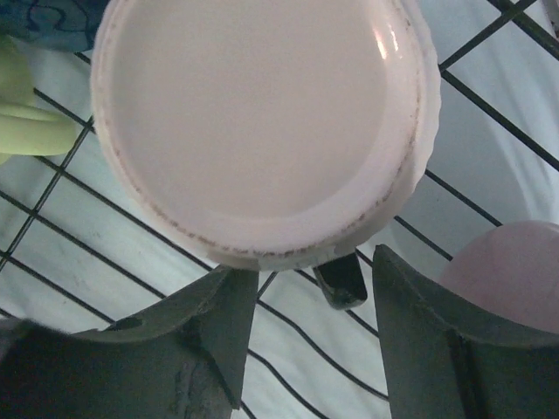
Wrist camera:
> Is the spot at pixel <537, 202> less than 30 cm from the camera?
Yes.
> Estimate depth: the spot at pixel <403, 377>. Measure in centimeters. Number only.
9.2
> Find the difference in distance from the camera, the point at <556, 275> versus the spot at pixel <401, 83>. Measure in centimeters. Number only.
4.3
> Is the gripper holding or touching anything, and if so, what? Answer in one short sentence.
The gripper's fingers are at the rim of a pale plate, though it's unclear whether they are gripping it.
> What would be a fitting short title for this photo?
Plate above a wire rack
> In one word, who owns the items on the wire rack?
Unknown
